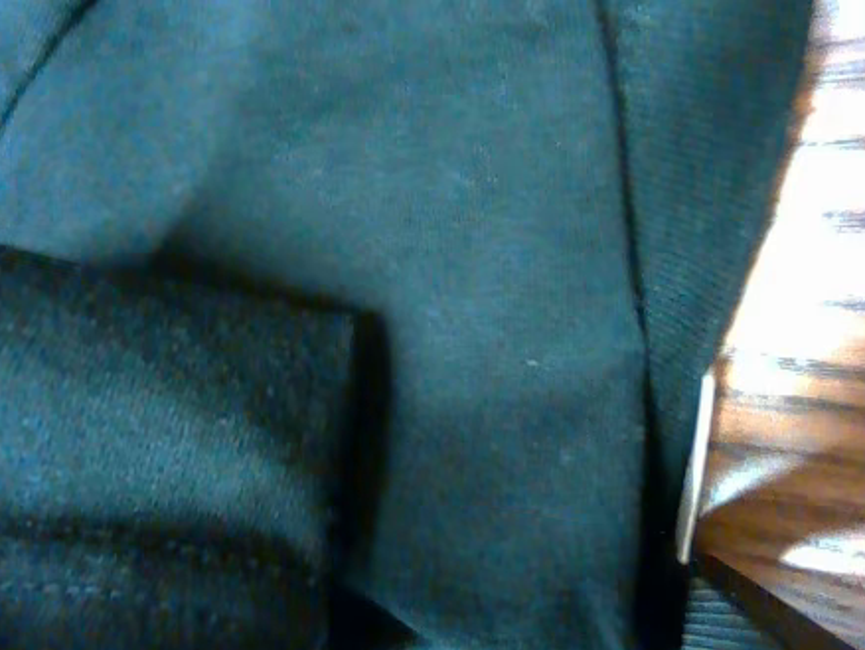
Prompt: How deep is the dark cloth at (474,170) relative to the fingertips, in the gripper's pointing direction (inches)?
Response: approximately 0.5in

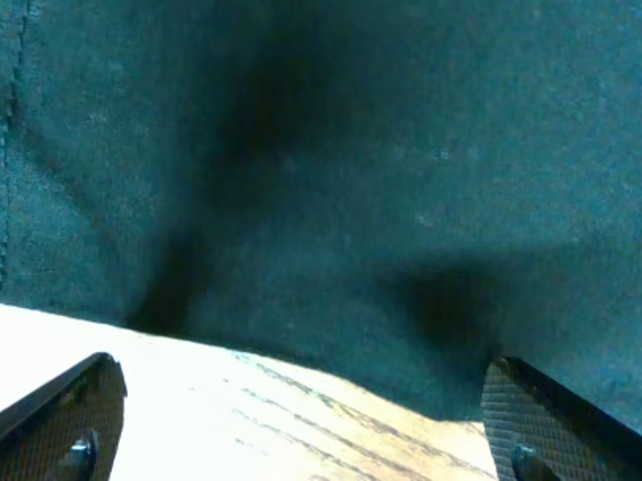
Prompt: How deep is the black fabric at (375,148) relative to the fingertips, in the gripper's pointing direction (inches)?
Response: approximately 0.3in

